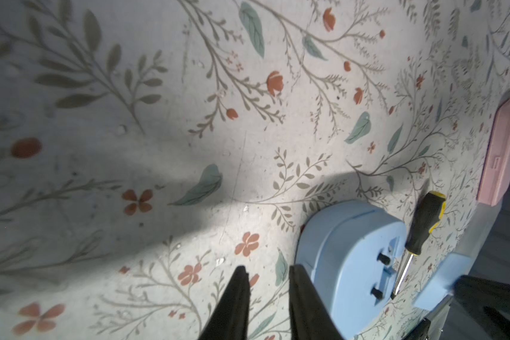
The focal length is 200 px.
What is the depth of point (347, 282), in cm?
12.9
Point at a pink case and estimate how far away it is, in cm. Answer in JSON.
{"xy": [504, 165], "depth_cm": 38.0}
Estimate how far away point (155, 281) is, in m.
0.101
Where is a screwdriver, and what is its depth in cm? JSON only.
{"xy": [429, 213], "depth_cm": 25.1}
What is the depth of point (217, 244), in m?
0.115
